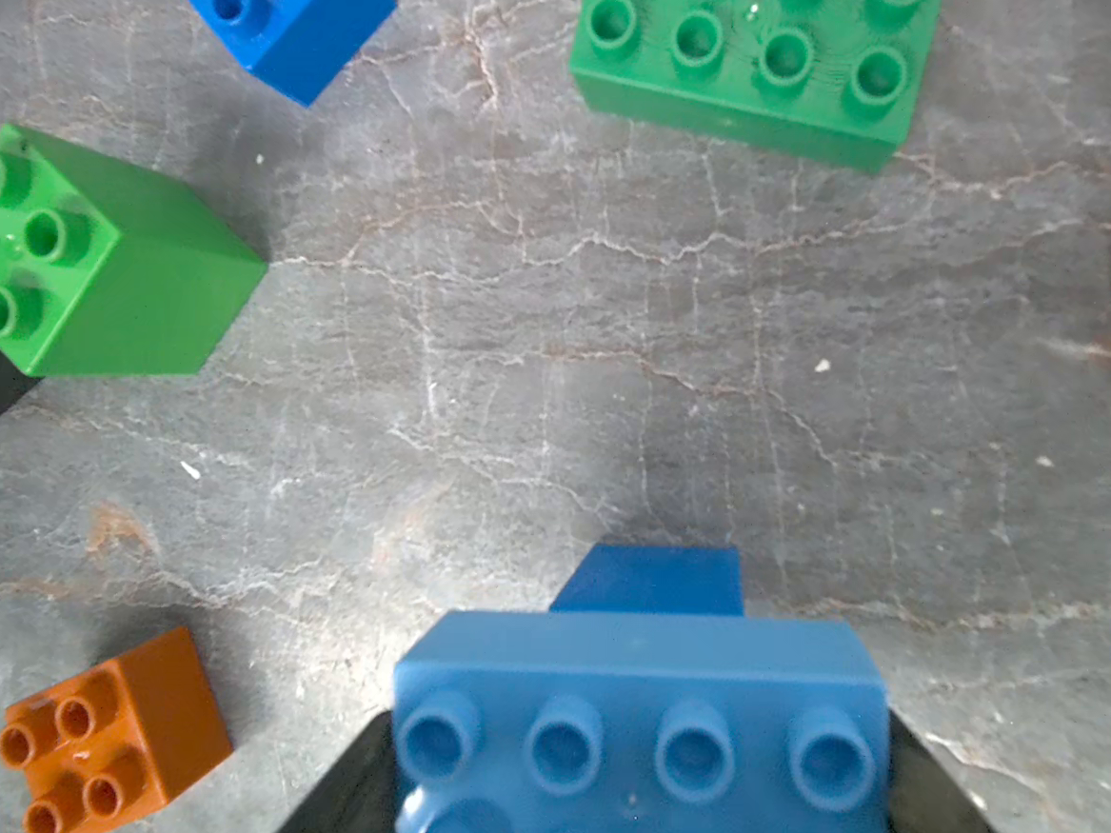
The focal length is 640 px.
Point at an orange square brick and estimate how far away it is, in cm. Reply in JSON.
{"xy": [115, 738], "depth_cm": 13.8}
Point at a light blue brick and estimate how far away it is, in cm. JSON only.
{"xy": [643, 765], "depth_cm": 8.1}
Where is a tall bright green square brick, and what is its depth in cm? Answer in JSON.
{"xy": [77, 249], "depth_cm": 11.3}
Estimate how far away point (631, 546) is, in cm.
13.8
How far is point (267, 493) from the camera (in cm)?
15.2
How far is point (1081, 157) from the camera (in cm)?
12.7
